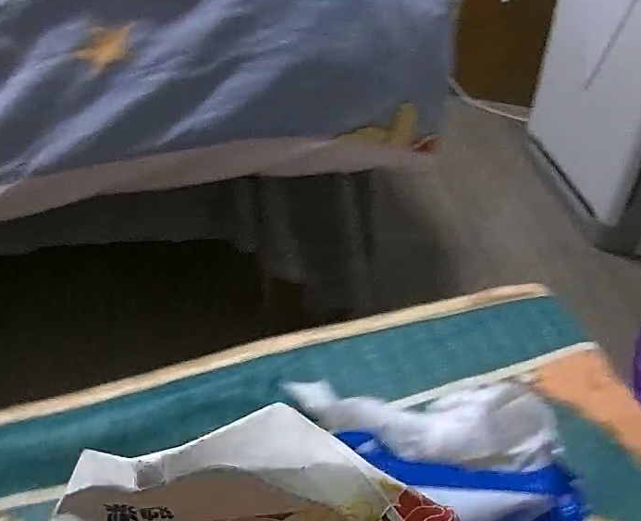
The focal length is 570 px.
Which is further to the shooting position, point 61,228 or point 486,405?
point 61,228

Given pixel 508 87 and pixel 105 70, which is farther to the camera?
pixel 508 87

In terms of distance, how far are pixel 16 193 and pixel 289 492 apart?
1.481ft

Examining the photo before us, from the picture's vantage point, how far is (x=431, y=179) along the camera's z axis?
1051mm

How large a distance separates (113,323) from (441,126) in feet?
1.502

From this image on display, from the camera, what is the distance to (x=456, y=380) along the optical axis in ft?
1.135

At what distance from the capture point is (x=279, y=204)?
0.528 metres

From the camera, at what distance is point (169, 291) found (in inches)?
28.72

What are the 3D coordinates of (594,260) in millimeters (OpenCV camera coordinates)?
(475, -21, 915)

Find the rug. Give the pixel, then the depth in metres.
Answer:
(456, 337), 0.375 metres

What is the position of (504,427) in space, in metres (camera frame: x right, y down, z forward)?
(0.102, 0.087, 0.291)

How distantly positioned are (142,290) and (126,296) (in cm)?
2.4

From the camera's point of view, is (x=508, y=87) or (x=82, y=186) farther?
(x=508, y=87)

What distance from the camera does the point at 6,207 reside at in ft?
1.498

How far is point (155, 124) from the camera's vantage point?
1.410 feet

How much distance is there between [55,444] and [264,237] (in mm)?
308

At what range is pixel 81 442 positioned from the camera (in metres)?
0.276

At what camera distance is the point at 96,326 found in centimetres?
66.9
